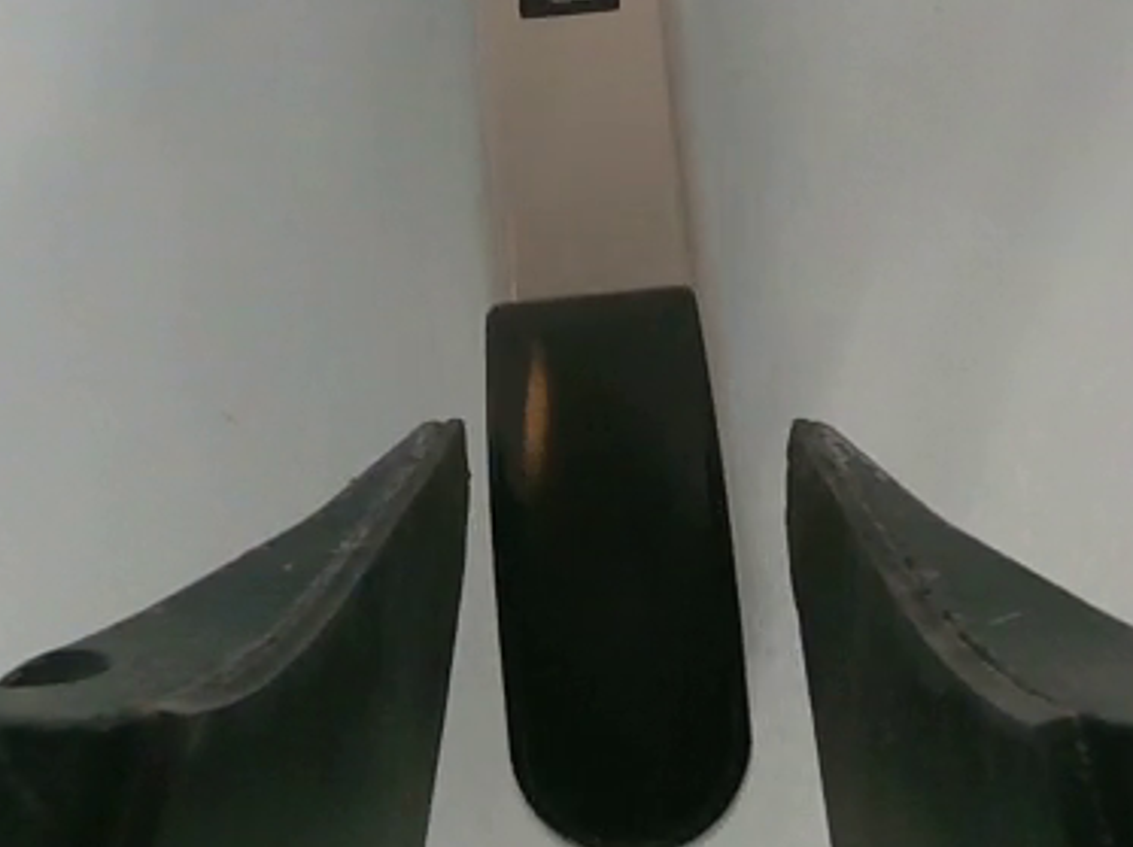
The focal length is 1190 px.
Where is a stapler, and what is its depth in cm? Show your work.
Pixel: (584, 125)
Endpoints: (490, 313), (696, 297)
Size in the image = √((696 − 490)² + (313 − 297)²) = 207 px
True size ≈ 2.5 cm
Distance = focal length × true size / size in the image = 1190 × 2.5 / 207 = 14.4 cm
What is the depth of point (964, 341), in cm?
18.7
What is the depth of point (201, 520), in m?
0.188
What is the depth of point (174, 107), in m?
0.193
